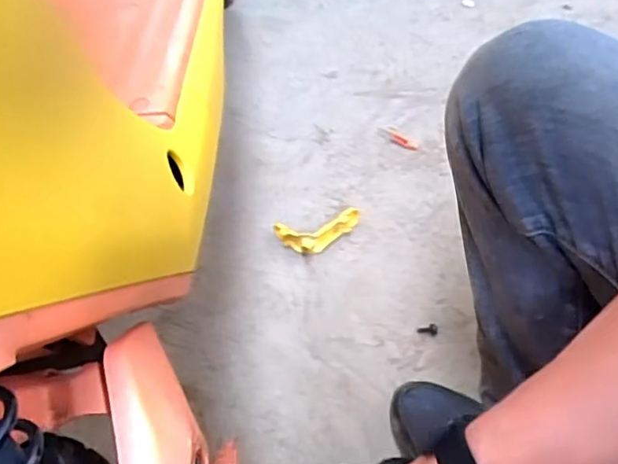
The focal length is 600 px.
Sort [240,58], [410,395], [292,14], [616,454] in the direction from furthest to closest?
1. [292,14]
2. [240,58]
3. [410,395]
4. [616,454]

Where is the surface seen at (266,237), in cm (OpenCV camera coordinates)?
(-6.2, 0.9, 88.2)

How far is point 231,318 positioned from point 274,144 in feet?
1.13

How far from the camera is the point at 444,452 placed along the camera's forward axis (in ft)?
1.14

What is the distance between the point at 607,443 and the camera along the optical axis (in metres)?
0.31

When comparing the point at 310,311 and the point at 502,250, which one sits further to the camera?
the point at 310,311

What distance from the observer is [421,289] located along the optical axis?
0.80 m

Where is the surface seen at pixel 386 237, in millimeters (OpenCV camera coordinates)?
(112, 7, 865)

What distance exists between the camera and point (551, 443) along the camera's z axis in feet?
1.03

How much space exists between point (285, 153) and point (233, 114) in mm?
149

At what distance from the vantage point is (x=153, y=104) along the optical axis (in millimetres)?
624

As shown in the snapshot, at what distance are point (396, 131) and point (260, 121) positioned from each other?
0.795ft

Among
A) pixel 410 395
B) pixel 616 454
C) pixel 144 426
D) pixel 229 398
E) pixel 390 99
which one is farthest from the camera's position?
pixel 390 99

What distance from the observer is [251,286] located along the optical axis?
32.58 inches

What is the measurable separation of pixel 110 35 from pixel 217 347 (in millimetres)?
402

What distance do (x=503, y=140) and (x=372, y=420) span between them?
16.66 inches

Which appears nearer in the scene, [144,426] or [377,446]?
[144,426]

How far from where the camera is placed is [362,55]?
3.779 feet

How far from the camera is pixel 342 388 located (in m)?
0.73

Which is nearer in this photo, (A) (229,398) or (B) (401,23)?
(A) (229,398)

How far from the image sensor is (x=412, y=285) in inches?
31.69

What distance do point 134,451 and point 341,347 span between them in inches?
15.58

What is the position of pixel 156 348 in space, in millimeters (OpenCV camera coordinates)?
(-124, 95, 491)
